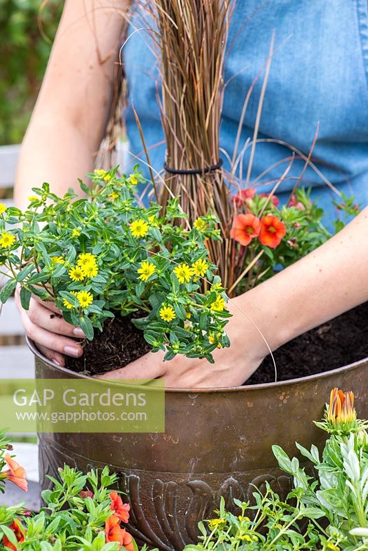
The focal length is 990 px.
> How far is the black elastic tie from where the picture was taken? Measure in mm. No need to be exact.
937 millimetres
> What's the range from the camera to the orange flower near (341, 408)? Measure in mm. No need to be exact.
789 millimetres
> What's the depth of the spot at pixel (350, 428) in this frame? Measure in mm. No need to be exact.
788 millimetres
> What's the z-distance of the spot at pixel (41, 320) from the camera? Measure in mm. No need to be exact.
889 millimetres
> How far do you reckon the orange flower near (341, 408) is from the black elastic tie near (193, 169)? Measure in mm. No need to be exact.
280 millimetres
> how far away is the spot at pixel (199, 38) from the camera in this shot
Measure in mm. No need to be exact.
885 millimetres
